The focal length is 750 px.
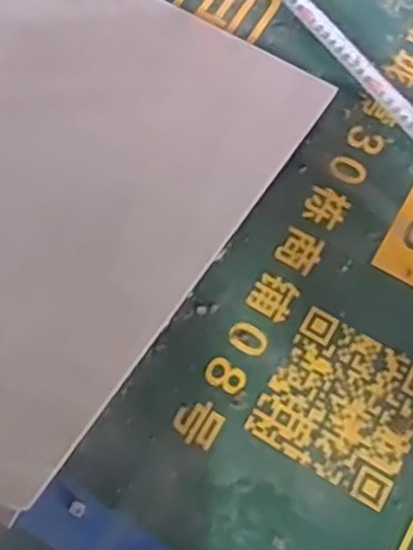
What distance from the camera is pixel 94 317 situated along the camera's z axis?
50.1 centimetres

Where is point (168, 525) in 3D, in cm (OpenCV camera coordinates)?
(-3.0, 18.2, 57.5)

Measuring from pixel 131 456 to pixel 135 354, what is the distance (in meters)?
0.122

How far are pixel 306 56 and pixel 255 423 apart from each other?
34.5 cm

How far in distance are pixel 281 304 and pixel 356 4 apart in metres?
0.319

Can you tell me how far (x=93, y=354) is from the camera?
0.493 meters

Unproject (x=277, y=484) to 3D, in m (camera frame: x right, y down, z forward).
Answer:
(0.051, 0.154, 0.588)

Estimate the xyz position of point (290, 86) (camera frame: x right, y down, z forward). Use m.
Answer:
(0.076, -0.173, 0.684)

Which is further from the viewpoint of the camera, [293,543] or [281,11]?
[281,11]

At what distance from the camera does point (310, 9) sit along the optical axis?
0.724m

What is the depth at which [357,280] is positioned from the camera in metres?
0.643

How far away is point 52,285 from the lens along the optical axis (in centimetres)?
50.3

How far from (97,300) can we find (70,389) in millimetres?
61

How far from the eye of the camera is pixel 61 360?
48.9cm

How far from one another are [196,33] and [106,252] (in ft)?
0.919

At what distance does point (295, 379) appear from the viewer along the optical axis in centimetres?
61.4

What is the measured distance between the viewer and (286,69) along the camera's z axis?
69.1 centimetres

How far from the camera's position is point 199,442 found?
0.597 meters
